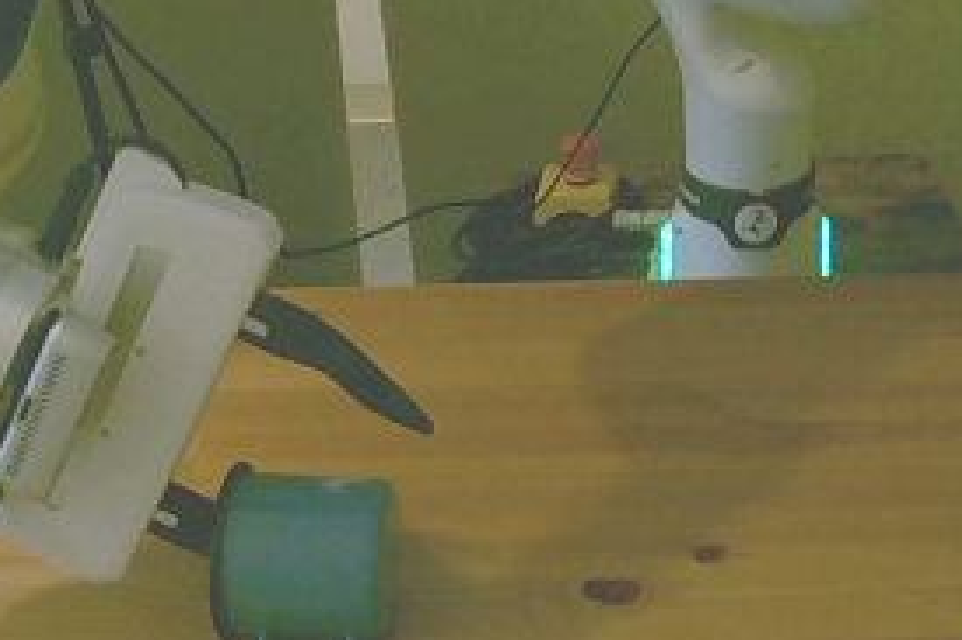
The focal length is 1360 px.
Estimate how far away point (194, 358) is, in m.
0.615
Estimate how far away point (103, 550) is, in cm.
65.0
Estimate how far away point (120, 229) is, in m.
0.593
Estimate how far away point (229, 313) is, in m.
0.608
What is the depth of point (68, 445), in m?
0.633
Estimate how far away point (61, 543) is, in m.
0.648
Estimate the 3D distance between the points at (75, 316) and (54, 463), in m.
0.076
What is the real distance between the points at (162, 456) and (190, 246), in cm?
10.3
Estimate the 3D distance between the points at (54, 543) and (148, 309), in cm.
13.0
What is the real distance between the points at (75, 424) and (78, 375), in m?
0.025
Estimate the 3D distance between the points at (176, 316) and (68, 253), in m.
0.058
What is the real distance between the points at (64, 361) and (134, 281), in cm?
4.7
